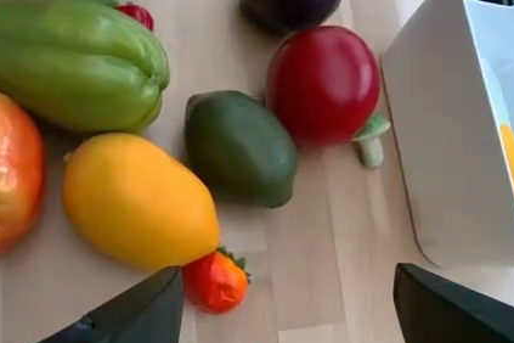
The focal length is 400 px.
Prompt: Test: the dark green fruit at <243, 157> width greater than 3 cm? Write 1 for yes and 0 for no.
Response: 1

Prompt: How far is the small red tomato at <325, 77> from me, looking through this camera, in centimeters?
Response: 22.0 cm.

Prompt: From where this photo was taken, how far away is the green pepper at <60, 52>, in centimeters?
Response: 15.9 cm.

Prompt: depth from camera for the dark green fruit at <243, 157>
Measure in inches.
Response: 7.9 in.

